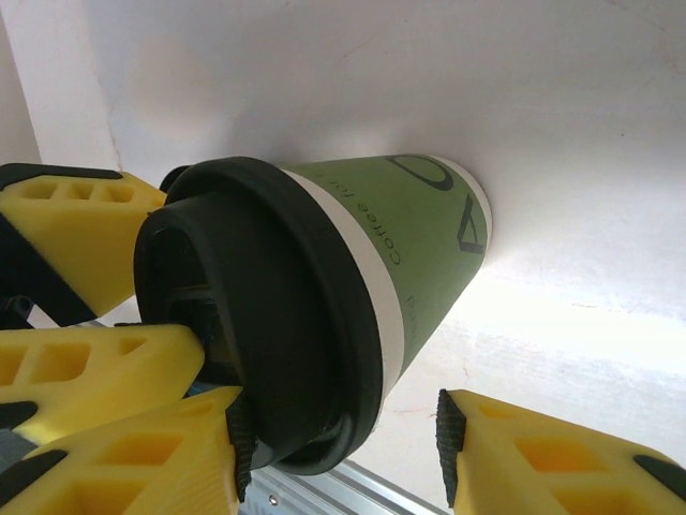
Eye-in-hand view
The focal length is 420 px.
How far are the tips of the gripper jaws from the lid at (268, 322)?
Distance is 2.7 centimeters.
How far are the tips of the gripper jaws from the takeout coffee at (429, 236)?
Distance is 5.5 centimeters.
